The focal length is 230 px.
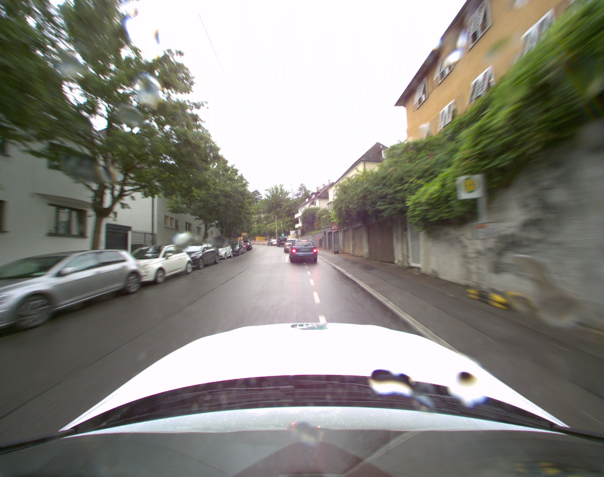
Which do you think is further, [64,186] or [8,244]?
[64,186]

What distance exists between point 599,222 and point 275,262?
504 inches

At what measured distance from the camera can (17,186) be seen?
9309 millimetres

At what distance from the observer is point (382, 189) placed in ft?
30.0

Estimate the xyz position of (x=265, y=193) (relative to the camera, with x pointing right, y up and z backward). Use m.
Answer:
(-14.15, 14.83, -78.13)

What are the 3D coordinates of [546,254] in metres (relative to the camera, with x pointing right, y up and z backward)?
(4.15, -0.30, -3.90)

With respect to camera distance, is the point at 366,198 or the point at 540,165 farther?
the point at 366,198

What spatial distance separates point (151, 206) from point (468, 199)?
22046 millimetres

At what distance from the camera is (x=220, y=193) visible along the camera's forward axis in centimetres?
1928

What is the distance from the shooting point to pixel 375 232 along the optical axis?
504 inches

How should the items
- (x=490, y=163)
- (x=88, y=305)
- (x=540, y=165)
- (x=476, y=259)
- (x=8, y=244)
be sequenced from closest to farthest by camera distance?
(x=540, y=165)
(x=490, y=163)
(x=476, y=259)
(x=88, y=305)
(x=8, y=244)

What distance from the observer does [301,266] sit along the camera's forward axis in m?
12.0

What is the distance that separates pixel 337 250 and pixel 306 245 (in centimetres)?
722

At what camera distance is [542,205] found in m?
3.93

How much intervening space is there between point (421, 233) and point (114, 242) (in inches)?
702

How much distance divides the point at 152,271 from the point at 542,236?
1079 centimetres

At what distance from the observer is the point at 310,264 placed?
1327 cm

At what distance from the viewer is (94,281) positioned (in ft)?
19.1

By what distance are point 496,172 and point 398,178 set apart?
401 centimetres

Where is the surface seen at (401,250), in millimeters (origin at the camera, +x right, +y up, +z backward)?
(4008, -540, -9498)

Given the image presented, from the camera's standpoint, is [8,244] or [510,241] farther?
[8,244]

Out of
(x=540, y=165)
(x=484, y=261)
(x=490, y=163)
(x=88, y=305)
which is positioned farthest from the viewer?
(x=88, y=305)

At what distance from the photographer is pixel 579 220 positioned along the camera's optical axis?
3.42m
